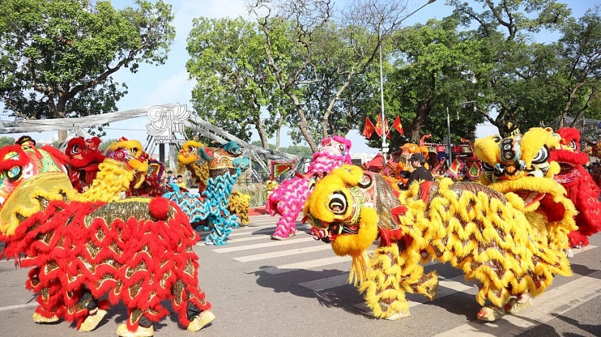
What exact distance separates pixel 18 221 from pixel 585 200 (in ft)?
21.5

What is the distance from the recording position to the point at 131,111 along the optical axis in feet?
69.6

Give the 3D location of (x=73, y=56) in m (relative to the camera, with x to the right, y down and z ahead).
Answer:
(-11.25, -5.56, 21.22)

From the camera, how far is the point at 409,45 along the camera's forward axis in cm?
2920

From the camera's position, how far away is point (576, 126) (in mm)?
36625

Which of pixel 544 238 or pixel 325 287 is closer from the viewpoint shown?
pixel 544 238

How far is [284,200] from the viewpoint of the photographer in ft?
29.2

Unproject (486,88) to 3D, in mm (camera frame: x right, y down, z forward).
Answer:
(11799, -5078, 27141)

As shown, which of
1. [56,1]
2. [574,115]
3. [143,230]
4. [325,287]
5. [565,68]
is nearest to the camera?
[143,230]

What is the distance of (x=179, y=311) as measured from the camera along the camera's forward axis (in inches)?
152

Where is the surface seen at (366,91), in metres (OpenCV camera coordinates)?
(4.82, -5.64, 31.20)

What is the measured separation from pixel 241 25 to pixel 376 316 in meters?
26.0

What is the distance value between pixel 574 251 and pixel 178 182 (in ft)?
32.6

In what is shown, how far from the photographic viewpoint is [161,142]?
68.0ft

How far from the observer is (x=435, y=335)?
383 cm

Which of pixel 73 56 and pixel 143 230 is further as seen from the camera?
pixel 73 56

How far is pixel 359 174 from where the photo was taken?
4.08m

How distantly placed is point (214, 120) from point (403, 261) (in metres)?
26.0

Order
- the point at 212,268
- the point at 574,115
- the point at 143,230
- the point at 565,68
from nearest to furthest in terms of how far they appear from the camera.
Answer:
1. the point at 143,230
2. the point at 212,268
3. the point at 565,68
4. the point at 574,115

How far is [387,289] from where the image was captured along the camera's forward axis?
407cm

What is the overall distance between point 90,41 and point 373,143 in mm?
23235

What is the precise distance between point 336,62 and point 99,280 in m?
26.9

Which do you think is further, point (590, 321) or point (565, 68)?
point (565, 68)
